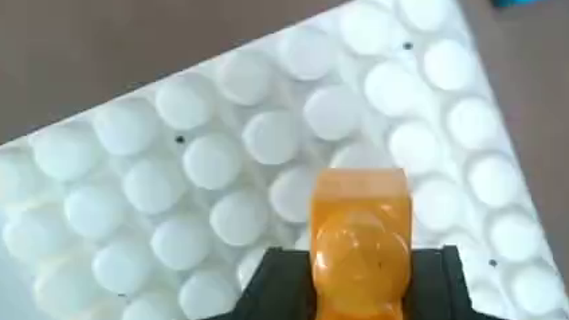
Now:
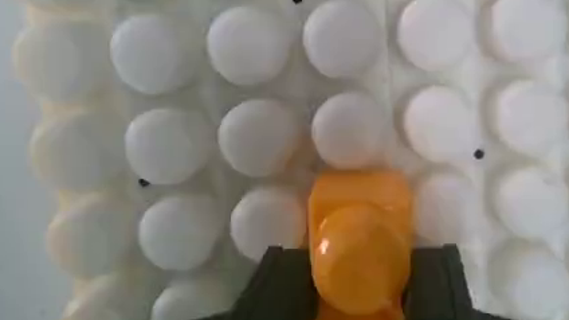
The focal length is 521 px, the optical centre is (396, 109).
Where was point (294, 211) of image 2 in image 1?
[222, 282]
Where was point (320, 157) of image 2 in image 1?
[228, 241]
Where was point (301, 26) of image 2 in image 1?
[185, 159]
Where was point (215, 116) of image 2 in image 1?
[150, 235]
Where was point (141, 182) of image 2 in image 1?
[117, 293]
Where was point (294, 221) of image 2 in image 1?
[224, 288]
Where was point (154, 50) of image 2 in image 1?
[95, 207]
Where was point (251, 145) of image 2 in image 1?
[178, 248]
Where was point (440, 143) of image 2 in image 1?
[302, 207]
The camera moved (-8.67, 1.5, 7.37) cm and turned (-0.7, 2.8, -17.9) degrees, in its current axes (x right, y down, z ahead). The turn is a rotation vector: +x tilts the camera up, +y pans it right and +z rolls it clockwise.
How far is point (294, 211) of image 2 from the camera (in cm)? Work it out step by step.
Match in image 1: (222, 282)
Lens distortion: small
With the camera's turn undone = (222, 282) rotated by (0.7, -2.8, 17.9) degrees = (149, 212)
Disparity in x = 149 − 294 = -145 px
Pixels from centre = 149 − 396 = -247 px
Depth = (focal length × move right − pixels from centre × move ahead) ÷ disparity = (521 × (-8.67) − (-247) × 7.37) ÷ (-145) = (-4517.07 − (-1820.39)) ÷ (-145) = -2696.68 ÷ (-145) = 18.6 cm
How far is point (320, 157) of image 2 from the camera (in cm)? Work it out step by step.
Match in image 1: (228, 241)
Lens distortion: small
With the camera's turn undone = (228, 241) rotated by (0.7, -2.8, 17.9) degrees = (168, 174)
Disparity in x = 168 − 320 = -152 px
Pixels from centre = 168 − 396 = -228 px
Depth = (focal length × move right − pixels from centre × move ahead) ÷ disparity = (521 × (-8.67) − (-228) × 7.37) ÷ (-152) = (-4517.07 − (-1680.36)) ÷ (-152) = -2836.71 ÷ (-152) = 18.7 cm
